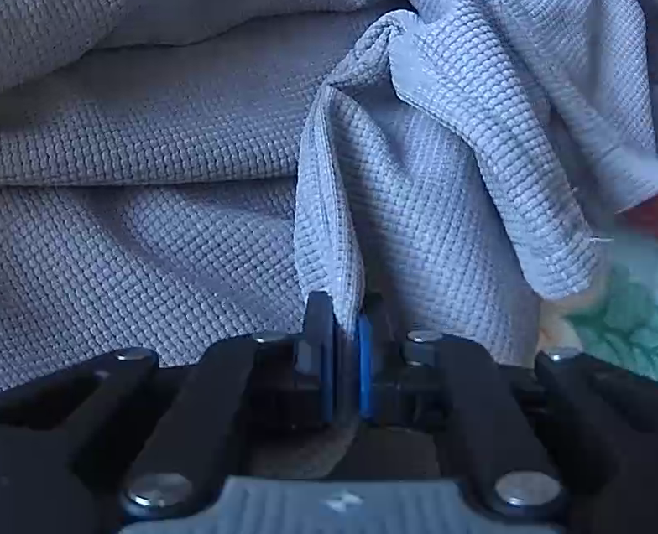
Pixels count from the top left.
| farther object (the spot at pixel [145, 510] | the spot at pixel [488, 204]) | spot at pixel [488, 204] |
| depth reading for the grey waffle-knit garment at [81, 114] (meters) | 0.16 |
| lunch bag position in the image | not in this picture |
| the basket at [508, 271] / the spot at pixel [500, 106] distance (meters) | not in view |
